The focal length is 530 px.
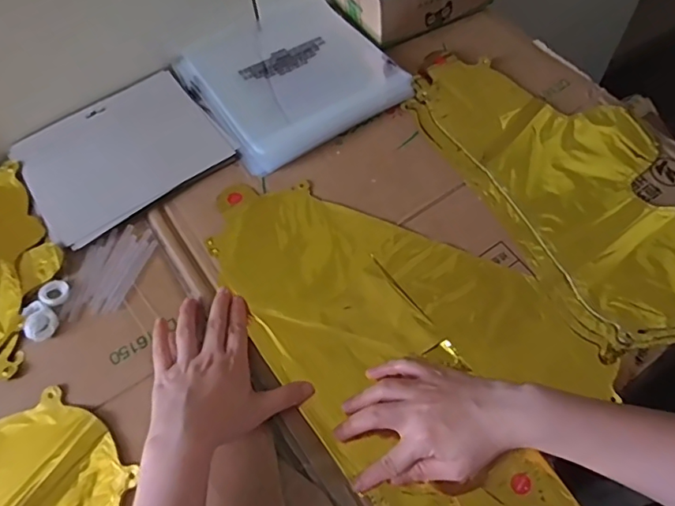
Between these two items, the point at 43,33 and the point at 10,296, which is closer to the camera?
the point at 10,296

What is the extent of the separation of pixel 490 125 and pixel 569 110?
3.99 inches

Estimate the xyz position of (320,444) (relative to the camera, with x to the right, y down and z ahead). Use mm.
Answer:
(-13, 159, 451)

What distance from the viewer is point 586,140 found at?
58.4 centimetres

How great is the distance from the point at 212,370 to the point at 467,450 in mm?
212

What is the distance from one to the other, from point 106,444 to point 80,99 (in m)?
0.44

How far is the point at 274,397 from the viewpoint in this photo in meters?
0.45

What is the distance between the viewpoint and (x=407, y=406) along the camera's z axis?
16.65 inches

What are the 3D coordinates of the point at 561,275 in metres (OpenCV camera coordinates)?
(0.220, 0.021, 0.511)

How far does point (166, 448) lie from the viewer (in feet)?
1.27

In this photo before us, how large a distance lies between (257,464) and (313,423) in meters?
0.05

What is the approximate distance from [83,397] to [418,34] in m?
0.56

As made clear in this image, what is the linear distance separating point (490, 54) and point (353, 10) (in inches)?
7.37

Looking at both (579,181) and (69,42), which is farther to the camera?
(69,42)

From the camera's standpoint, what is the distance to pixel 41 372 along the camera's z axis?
0.49 meters

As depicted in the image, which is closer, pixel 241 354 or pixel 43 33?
pixel 241 354

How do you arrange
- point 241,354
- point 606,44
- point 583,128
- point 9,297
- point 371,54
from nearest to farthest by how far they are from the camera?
point 241,354, point 9,297, point 583,128, point 371,54, point 606,44

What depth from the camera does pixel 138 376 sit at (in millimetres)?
489

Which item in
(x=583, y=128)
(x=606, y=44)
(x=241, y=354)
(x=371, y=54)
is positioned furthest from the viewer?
(x=606, y=44)

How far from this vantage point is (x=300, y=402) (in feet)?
1.51

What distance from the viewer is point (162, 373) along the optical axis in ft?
1.51

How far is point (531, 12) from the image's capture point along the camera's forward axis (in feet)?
3.92

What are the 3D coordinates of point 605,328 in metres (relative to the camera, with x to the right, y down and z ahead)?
(0.249, 0.070, 0.484)
